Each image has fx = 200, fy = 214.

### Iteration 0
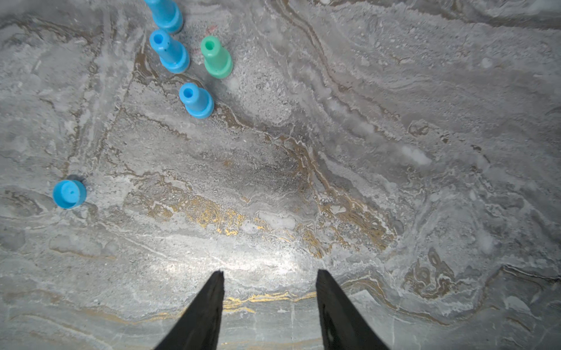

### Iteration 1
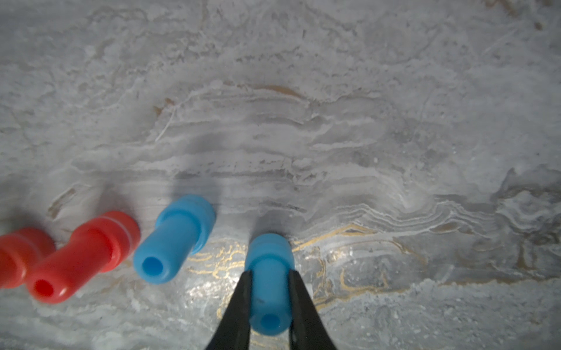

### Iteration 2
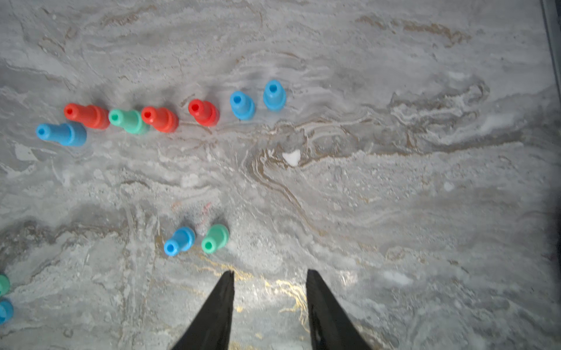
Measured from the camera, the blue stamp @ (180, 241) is 219 millimetres away.
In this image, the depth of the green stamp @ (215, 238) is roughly 213 millimetres.
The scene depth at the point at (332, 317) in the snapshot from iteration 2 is 66 millimetres.
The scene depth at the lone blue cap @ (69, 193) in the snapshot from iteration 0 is 197 millimetres.
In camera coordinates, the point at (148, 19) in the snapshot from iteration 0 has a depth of 197 millimetres.
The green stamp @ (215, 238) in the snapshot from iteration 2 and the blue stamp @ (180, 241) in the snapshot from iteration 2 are 42 millimetres apart.
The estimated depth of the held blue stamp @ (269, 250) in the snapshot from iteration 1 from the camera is 95 millimetres.
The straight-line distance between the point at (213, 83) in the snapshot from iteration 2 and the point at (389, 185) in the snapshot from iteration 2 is 237 millimetres.
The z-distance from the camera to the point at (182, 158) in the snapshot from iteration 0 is 200 millimetres.
